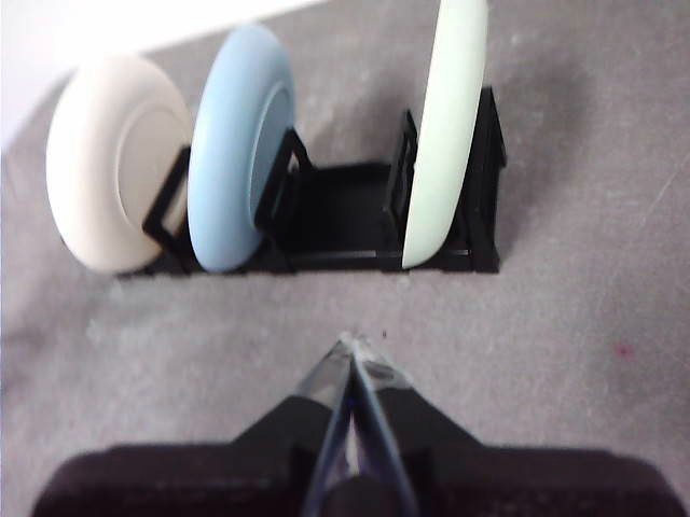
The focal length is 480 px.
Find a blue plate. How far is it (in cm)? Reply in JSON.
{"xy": [245, 115], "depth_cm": 31.5}
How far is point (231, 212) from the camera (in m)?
0.335
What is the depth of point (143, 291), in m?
0.503
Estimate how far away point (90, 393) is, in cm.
45.3
